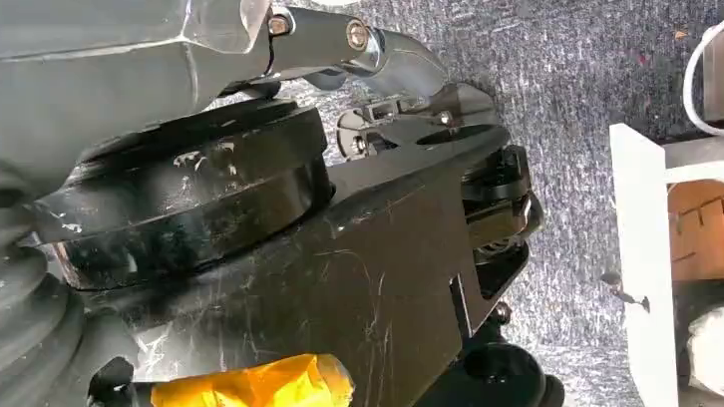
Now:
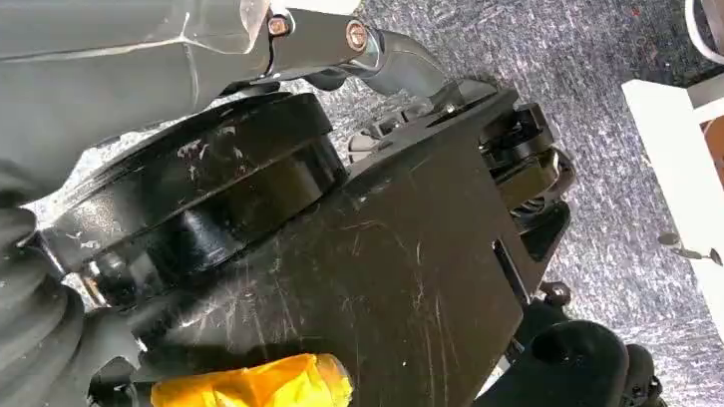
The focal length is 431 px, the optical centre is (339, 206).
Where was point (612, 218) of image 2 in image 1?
[568, 247]
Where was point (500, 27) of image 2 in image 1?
[512, 40]
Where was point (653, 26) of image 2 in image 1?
[654, 77]
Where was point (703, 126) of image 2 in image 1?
[669, 186]
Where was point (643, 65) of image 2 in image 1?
[634, 112]
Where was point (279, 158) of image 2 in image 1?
[271, 178]
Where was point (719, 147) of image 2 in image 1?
[677, 206]
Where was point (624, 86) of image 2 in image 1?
[612, 127]
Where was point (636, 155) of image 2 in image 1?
[605, 194]
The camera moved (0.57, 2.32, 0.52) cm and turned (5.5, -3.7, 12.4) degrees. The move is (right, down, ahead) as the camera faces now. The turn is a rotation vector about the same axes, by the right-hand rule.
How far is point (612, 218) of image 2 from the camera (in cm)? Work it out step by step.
Match in image 1: (568, 247)
Lens distortion: small
Corrected for the turn = (568, 247) rotated by (-5.5, 3.7, -12.4) degrees = (615, 235)
Parallax in y = 235 - 218 = 17 px
Pixels from centre = 235 - 206 = 29 px
Depth = (focal length * move down - pixels from centre * move ahead) / parallax = (431 * 2.32 - 29 * 0.52) / 17 = (999.92 - 15.08) / 17 = 984.84 / 17 = 57.9 cm
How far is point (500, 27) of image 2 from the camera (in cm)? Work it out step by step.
Match in image 1: (512, 40)
Lens distortion: small
Corrected for the turn = (512, 40) rotated by (-5.5, 3.7, -12.4) degrees = (503, 47)
Parallax in y = 47 - 27 = 20 px
Pixels from centre = 47 - 206 = -159 px
Depth = (focal length * move down - pixels from centre * move ahead) / parallax = (431 * 2.32 - (-159) * 0.52) / 20 = (999.92 - (-82.68)) / 20 = 1082.6 / 20 = 54.1 cm
